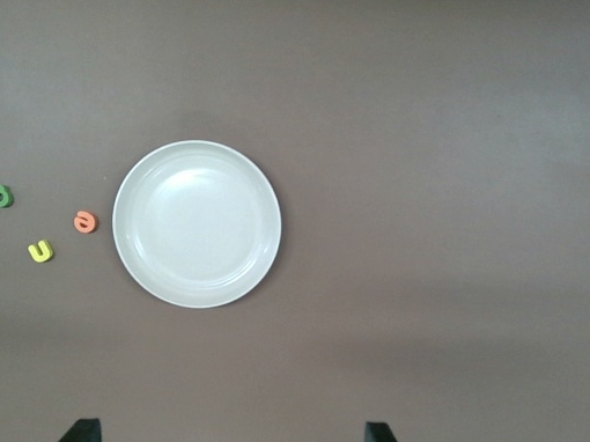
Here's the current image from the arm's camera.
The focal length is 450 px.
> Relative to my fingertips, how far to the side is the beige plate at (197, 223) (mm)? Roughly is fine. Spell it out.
Seventy-one millimetres to the left.
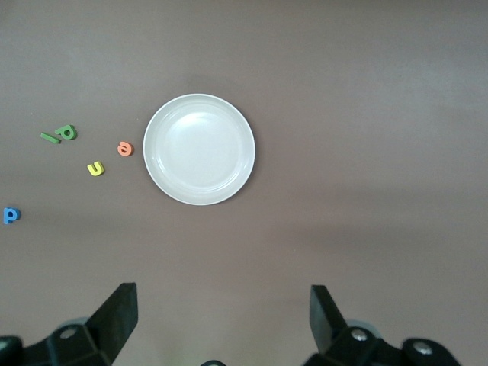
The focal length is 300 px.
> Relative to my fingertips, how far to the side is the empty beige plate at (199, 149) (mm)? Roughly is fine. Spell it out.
Seventy-one millimetres to the left.
